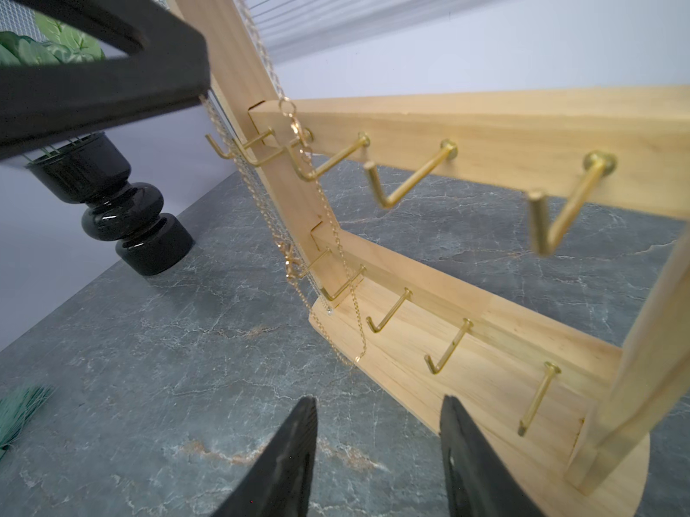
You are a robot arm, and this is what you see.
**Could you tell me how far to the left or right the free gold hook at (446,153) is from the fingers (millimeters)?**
Right 21 mm

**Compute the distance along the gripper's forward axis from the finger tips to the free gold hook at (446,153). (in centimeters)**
About 3.0 cm

